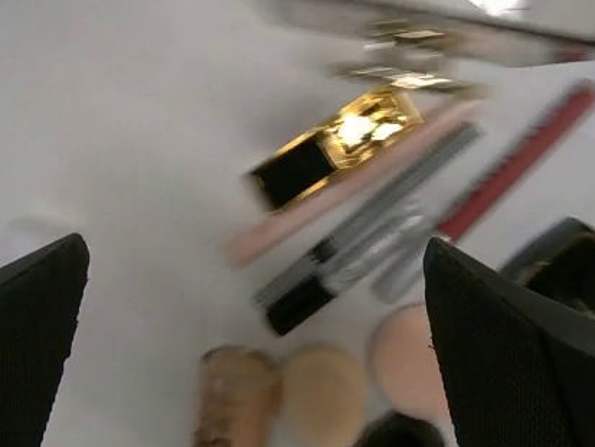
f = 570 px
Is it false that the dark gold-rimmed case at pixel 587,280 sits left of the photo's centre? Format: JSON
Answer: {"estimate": "yes"}
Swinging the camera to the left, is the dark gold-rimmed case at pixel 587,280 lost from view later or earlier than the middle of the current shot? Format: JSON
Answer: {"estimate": "earlier"}
